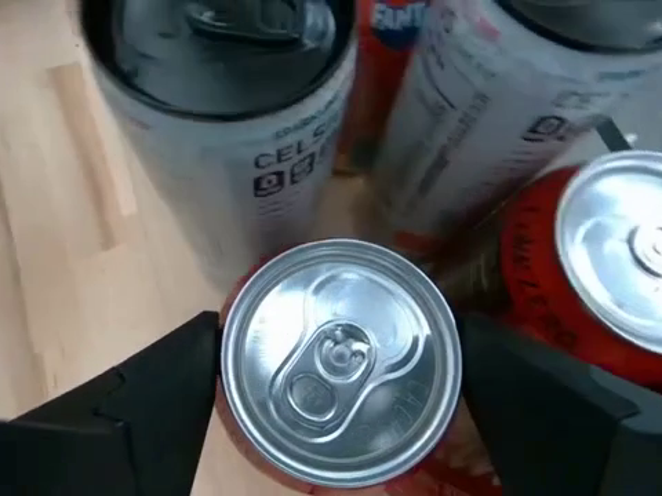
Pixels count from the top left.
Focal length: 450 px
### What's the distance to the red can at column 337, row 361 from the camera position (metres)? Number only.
0.099

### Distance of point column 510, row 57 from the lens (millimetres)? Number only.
99

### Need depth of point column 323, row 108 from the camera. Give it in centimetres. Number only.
8.7

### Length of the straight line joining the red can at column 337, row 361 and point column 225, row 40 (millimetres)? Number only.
70

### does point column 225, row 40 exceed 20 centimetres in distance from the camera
no

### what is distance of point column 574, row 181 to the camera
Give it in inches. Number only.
4.8

